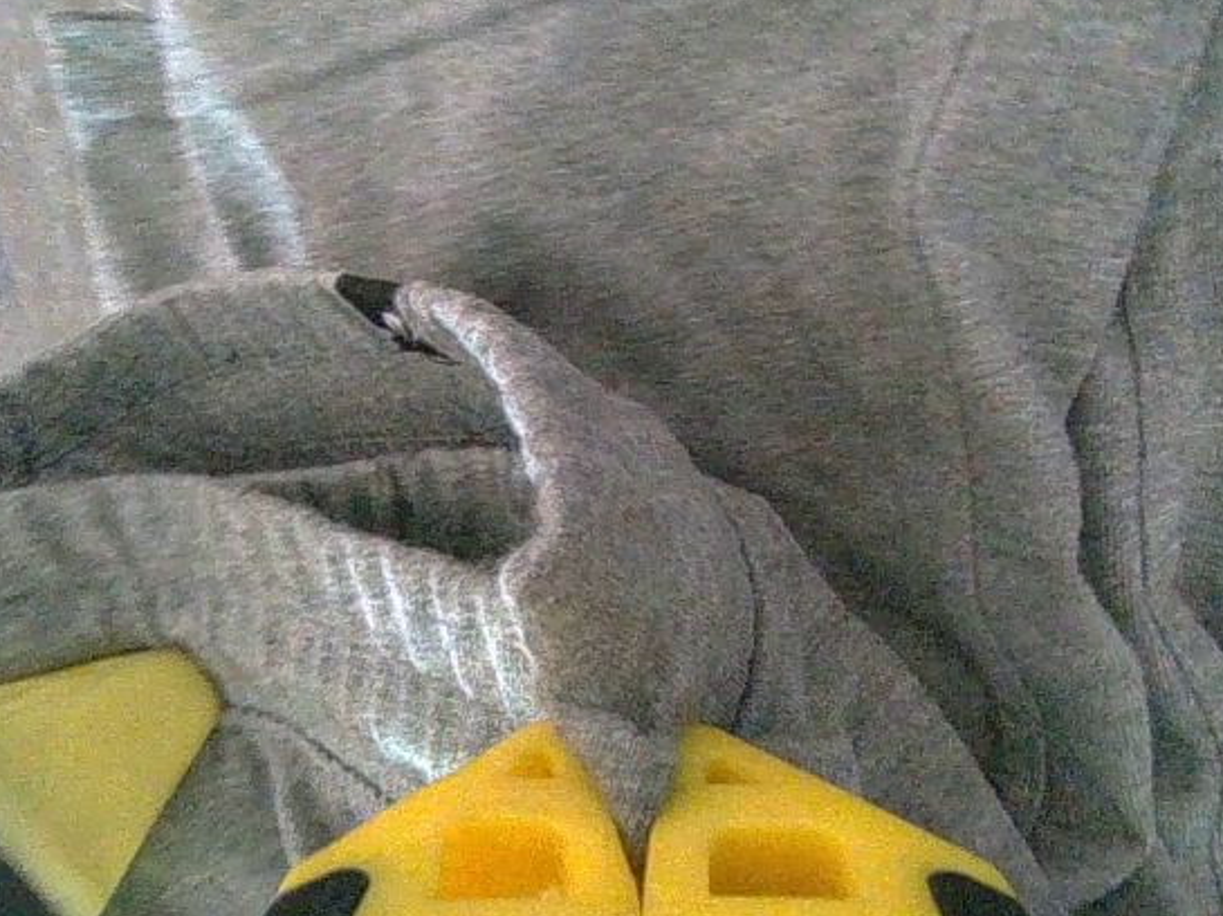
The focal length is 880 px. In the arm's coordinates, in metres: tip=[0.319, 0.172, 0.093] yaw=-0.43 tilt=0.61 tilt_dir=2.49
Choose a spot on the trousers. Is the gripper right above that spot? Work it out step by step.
Trousers: pixel (613, 564)
Going straight down, the gripper lands at: (749, 675)
Error right in the image ≈ -0.006 m
Error up in the image ≈ 0.021 m
Image right, in the arm's axes = (cos(yaw), sin(yaw)) = (cos(-0.43), sin(-0.43)) = (0.909, -0.417)
Image up, in the arm's axes = (-sin(yaw), cos(yaw)) = (0.417, 0.909)
Move = error right * image right + error up * image up = -0.006 * (0.909, -0.417) + 0.021 * (0.417, 0.909) = (0.003, 0.022) m
Target = tip + move = (0.319, 0.172) + (0.003, 0.022) = (0.322, 0.194) m
Distance to move = sqrt(0.003^2 + 0.022^2) = 0.022 m
Lined up (within 0.02 m)? 0.022 >= 0.02, so no
